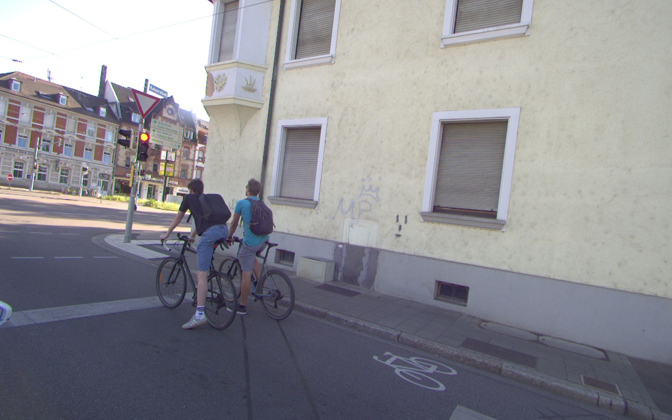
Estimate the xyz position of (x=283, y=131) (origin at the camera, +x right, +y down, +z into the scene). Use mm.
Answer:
(-1324, -1932, 8950)

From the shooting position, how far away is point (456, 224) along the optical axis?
6407mm

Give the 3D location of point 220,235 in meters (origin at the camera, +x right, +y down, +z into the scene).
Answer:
(-1.42, 0.30, 4.30)

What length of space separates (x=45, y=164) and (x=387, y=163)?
5739cm

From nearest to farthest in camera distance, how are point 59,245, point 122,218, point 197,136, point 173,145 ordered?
1. point 59,245
2. point 173,145
3. point 122,218
4. point 197,136

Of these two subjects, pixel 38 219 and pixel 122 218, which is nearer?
pixel 38 219

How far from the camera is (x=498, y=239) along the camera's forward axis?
240 inches

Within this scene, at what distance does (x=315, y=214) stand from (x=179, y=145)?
580cm

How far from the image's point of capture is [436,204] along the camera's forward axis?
22.5 ft

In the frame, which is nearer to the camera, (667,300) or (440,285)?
(667,300)

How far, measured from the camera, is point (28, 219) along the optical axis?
1244 centimetres

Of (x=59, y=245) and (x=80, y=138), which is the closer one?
(x=59, y=245)

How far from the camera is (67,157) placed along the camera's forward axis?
4991 centimetres

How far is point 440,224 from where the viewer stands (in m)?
6.64

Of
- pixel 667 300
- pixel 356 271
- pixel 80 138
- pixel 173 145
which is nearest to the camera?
pixel 667 300

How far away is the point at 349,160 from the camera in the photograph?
7779 mm

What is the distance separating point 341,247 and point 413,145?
2604mm

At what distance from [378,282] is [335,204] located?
197cm

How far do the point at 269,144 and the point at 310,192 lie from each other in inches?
68.7

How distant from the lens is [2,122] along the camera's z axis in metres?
43.6

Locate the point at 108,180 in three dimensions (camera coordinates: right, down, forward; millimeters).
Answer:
(-35476, -4488, 54580)

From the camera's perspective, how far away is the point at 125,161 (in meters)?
56.3

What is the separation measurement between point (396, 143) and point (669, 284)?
4812 mm
